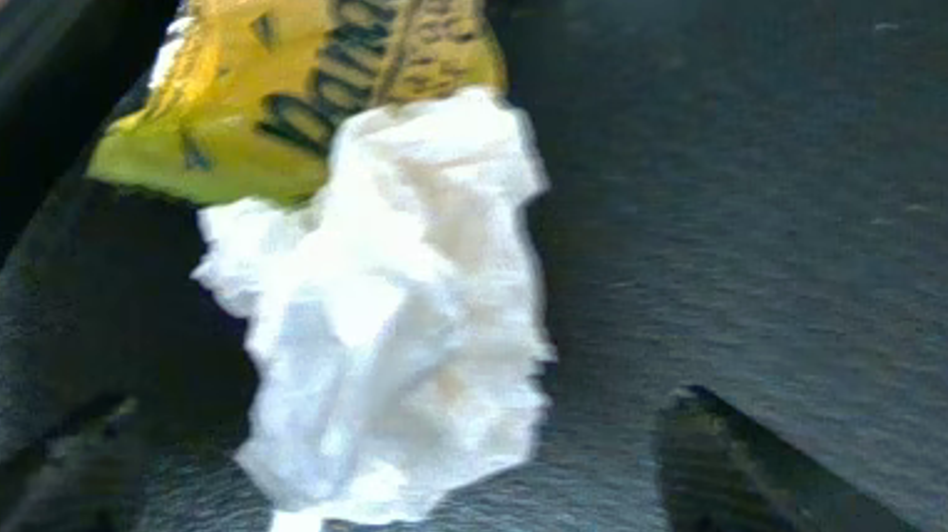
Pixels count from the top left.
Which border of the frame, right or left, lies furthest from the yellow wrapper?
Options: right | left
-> right
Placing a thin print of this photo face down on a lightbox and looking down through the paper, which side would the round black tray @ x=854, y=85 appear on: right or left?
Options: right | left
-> left
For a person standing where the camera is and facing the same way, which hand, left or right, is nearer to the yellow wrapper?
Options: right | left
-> left
